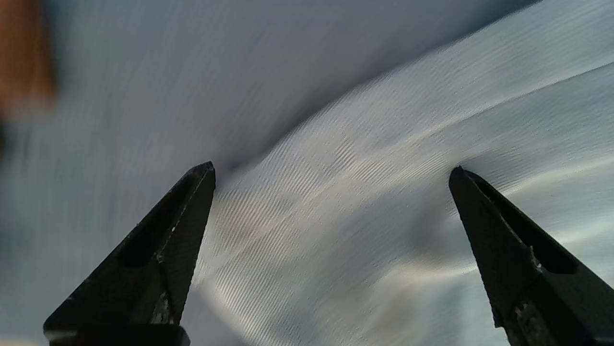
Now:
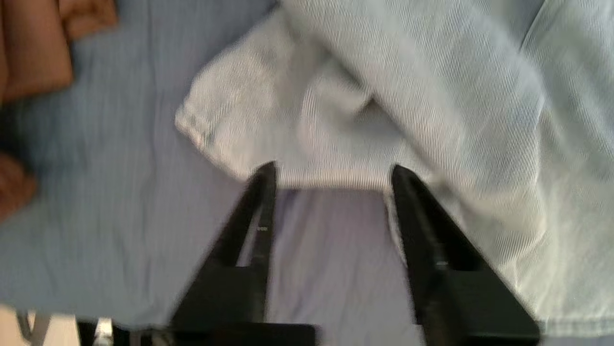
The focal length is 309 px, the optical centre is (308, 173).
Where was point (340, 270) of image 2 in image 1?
out of view
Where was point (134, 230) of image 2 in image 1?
hidden
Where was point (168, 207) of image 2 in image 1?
hidden
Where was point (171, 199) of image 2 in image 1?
hidden
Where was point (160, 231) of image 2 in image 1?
hidden
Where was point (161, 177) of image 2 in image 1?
hidden
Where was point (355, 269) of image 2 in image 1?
out of view
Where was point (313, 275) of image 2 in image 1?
out of view
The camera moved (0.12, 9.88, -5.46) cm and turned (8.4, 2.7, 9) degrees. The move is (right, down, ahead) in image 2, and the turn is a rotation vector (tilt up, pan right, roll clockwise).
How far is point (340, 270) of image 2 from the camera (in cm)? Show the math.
Match in image 1: out of view, so can't triangulate
Estimated depth ≈ 26.0 cm
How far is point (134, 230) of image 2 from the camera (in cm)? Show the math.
Match in image 1: hidden, so can't triangulate
Estimated depth ≈ 22.9 cm
